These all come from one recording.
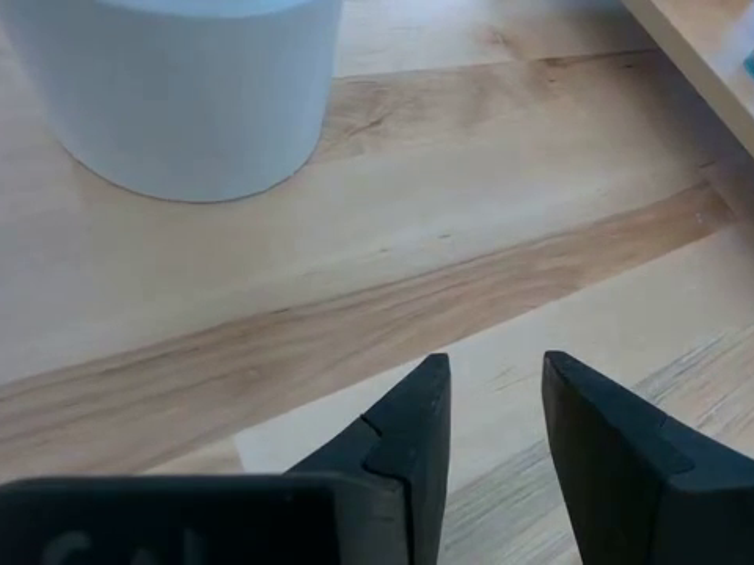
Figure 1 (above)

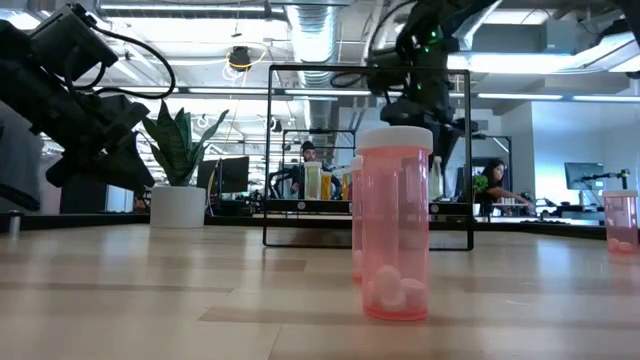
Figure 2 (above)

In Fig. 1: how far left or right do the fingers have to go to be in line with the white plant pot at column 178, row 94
Left by 8.1 cm
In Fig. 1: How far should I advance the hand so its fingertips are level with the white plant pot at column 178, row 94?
4.4 cm
